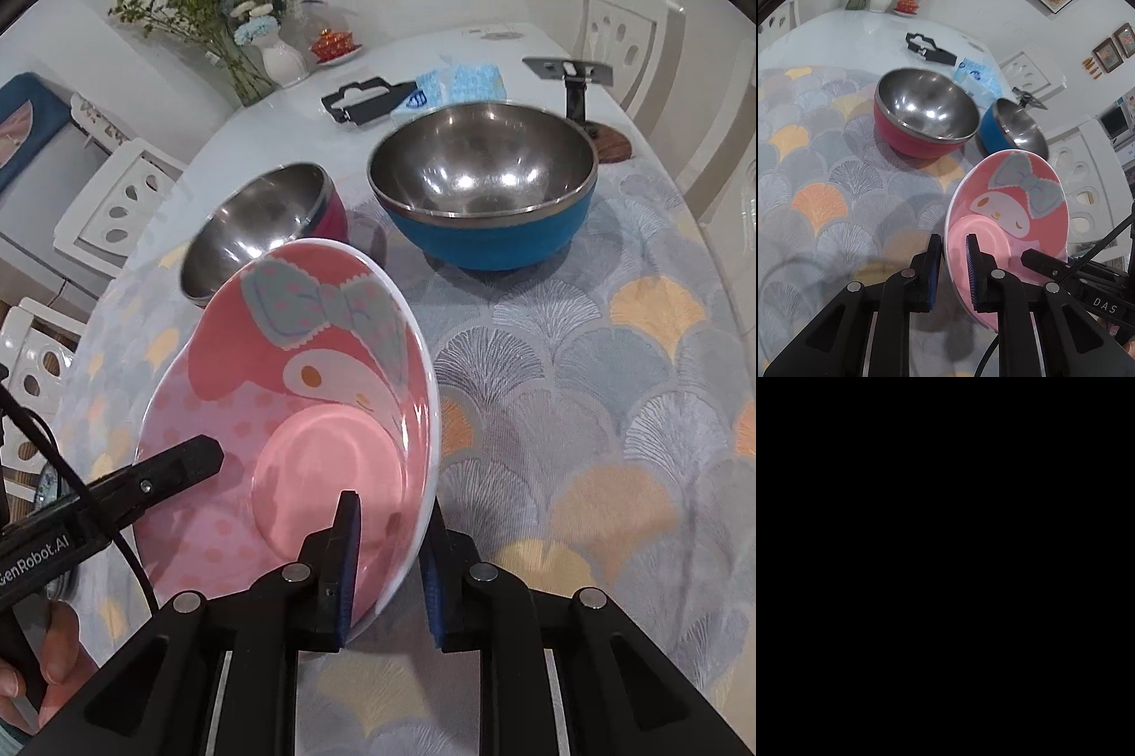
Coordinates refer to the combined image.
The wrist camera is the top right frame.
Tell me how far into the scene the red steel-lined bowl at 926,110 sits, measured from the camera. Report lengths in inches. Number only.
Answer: 8.3
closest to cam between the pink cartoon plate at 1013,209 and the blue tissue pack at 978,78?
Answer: pink cartoon plate
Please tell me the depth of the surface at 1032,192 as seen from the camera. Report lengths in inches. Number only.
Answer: 6.5
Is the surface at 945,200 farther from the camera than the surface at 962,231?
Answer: Yep.
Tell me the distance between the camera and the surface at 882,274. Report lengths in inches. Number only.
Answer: 5.5
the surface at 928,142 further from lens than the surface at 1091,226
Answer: Nope.
